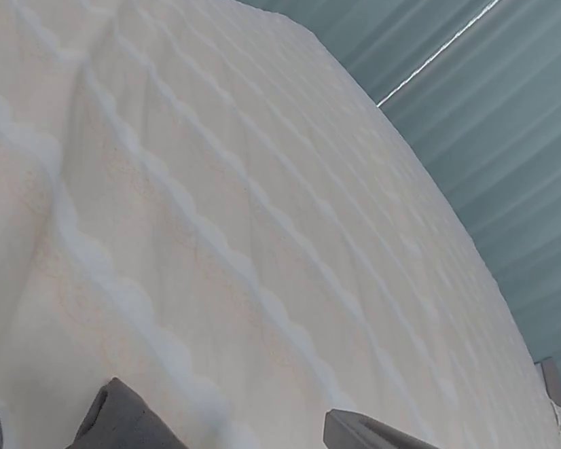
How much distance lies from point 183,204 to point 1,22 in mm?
186

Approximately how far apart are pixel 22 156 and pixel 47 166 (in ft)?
0.044

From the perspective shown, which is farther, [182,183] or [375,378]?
[375,378]

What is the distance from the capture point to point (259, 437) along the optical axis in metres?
0.158

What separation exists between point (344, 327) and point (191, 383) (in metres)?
0.145

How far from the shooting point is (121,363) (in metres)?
0.125

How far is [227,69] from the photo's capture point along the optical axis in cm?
38.3

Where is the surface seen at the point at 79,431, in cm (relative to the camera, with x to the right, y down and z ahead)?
(-6.6, 7.4, 9.7)

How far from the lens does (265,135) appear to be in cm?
34.4

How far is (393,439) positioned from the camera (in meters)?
0.078

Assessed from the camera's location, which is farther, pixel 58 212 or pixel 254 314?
pixel 254 314

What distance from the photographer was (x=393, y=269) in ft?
1.307

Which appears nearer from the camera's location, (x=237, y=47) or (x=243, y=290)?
(x=243, y=290)

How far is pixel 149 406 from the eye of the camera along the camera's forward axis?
0.125m

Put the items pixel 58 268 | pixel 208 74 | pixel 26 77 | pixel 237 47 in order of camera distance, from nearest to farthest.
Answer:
1. pixel 58 268
2. pixel 26 77
3. pixel 208 74
4. pixel 237 47

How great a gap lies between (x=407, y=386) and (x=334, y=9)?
1.336 metres

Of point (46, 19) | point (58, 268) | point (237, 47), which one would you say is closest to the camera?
point (58, 268)

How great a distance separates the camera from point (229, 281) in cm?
19.8

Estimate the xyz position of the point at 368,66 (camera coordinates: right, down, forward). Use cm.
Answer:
(34.5, -56.9, 129.2)

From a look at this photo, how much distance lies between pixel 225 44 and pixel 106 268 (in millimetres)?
385

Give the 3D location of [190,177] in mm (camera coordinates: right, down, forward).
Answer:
(-57, -31, 223)

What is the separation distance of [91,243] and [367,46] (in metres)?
1.365

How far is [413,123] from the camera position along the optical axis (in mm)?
1307
